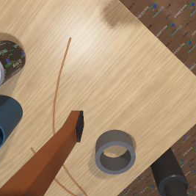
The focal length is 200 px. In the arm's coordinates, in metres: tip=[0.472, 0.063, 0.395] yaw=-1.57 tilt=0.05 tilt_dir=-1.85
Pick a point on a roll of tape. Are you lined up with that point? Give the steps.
Roll of tape: pixel (118, 161)
Going straight down, the gripper lands at: (116, 46)
Gap right in the image ≈ 0.002 m
Gap up in the image ≈ -0.302 m
Image right, in the arm's axes = (cos(yaw), sin(yaw)) = (cos(-1.57), sin(-1.57)) = (0.001, -1.000)
Image up, in the arm's axes = (-sin(yaw), cos(yaw)) = (1.000, 0.001)
Move = gap right * image right + gap up * image up = 0.002 * (0.001, -1.000) + (-0.302) * (1.000, 0.001) = (-0.302, -0.002) m
Goal = tip + move = (0.472, 0.063) + (-0.302, -0.002) = (0.170, 0.061) m
Distance to move = sqrt((-0.302)^2 + (-0.002)^2) = 0.302 m
Lined up (within 0.02 m)? 0.302 >= 0.02, so no
